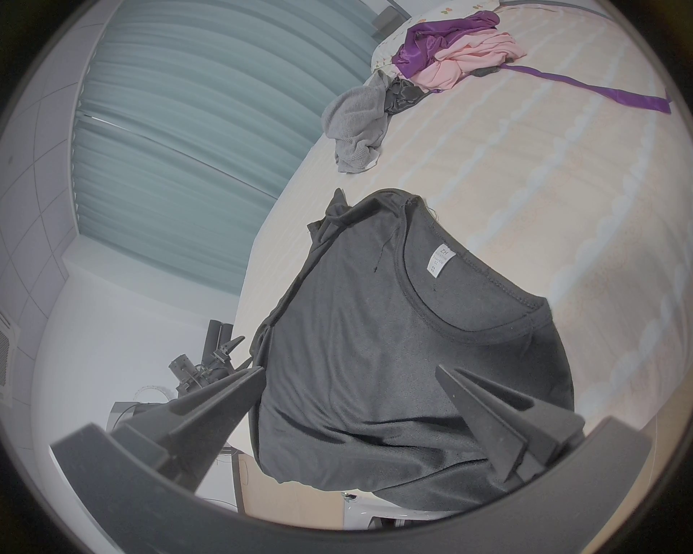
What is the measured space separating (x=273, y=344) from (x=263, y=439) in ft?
0.72

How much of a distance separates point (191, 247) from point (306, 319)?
7.260ft

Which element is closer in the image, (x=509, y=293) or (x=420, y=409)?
(x=509, y=293)

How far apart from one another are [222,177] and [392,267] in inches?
69.35

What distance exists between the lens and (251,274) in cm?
100.9

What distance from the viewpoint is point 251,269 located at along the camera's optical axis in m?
1.07

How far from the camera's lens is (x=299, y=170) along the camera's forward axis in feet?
3.44

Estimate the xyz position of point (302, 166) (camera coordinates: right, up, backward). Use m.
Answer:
(-0.258, 0.656, -0.998)

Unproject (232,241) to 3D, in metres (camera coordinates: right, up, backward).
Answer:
(-1.218, 0.385, -1.804)

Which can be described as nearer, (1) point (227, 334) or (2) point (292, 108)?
(2) point (292, 108)

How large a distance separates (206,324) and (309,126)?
8.323 feet

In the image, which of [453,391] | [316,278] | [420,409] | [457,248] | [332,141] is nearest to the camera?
[453,391]

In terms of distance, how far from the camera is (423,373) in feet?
0.48

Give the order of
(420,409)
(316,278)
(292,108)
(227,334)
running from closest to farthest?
(420,409) < (316,278) < (292,108) < (227,334)

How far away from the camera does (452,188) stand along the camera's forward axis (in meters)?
0.18

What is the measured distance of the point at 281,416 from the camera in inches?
10.78

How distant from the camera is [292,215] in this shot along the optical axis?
2.225 ft

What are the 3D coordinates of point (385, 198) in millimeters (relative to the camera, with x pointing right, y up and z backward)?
(51, 102, -230)

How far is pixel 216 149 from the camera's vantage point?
1.12m

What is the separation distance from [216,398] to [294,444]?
28.5cm

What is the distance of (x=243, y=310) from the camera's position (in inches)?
33.51

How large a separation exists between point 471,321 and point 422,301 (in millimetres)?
52

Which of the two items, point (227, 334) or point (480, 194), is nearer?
point (480, 194)
